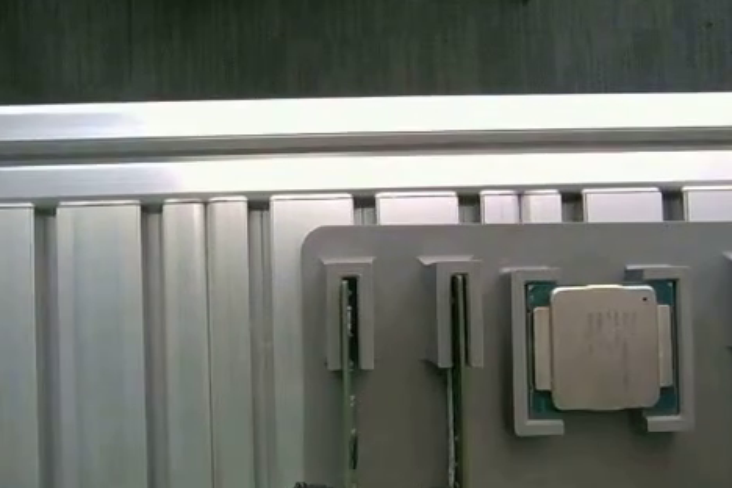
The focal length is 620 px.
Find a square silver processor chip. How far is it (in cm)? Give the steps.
Pixel: (606, 363)
Edges: (603, 285), (606, 408)
Size in the image = √((606 - 603)² + (408 - 285)²) = 123 px
Actual size ≈ 4.3 cm
Distance = focal length × actual size / size in the image = 620 × 4.3 / 123 = 21.7 cm
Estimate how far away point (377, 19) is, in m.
1.10
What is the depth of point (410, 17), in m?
1.10
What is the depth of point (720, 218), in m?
0.24
